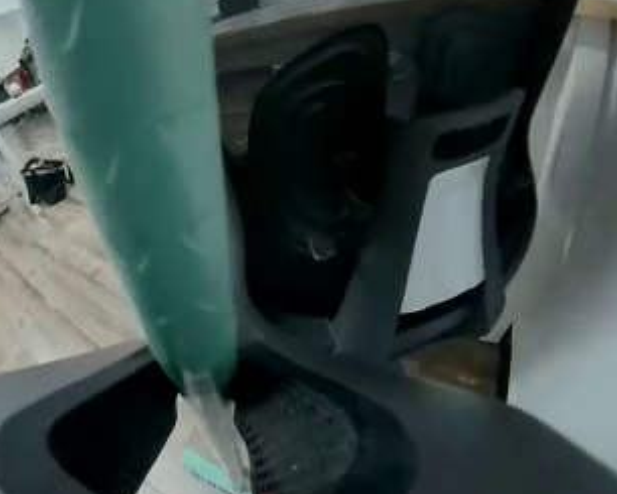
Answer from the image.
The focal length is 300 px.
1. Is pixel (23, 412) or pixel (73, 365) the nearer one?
pixel (23, 412)
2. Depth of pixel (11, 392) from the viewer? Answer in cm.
4.9
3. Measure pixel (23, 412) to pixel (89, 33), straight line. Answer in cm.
8.0
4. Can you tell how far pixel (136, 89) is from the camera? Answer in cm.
4.1
